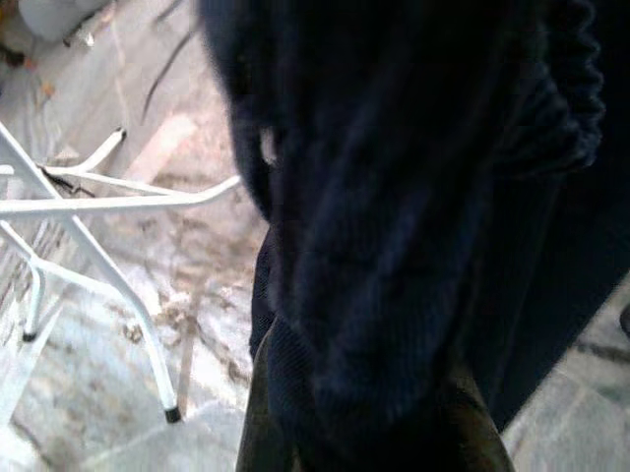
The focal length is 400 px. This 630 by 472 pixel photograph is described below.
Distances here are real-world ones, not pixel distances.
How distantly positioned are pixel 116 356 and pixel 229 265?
33.8 cm

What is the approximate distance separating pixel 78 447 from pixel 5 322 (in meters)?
0.445

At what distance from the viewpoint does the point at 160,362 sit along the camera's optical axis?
2.571 feet

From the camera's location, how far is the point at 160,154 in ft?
3.542

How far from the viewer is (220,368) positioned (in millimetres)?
811

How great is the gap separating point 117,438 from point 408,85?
998mm

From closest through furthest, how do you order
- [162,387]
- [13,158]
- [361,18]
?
[361,18], [13,158], [162,387]

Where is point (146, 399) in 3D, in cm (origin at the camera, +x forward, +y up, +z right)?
(84.3, -34.8, -36.8)

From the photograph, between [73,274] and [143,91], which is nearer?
[73,274]

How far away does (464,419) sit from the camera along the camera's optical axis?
60mm

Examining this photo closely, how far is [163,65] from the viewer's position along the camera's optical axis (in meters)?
1.214

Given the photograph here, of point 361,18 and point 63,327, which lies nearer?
point 361,18

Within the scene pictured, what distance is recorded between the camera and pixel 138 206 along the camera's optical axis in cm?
66.9

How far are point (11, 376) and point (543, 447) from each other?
1.178 metres

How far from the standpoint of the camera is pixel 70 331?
97.5 cm

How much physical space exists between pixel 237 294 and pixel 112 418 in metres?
0.383

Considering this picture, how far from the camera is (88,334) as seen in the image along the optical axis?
0.953 m

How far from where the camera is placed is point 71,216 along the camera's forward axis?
59.5cm

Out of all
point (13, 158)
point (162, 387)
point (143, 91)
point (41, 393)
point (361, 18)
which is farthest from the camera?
point (143, 91)

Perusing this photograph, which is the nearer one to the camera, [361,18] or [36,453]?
[361,18]

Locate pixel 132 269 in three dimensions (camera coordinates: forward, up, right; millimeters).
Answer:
(976, -83, -459)

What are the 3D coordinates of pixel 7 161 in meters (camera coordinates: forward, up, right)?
(0.539, 0.101, -0.425)

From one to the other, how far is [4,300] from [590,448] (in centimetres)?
137.4
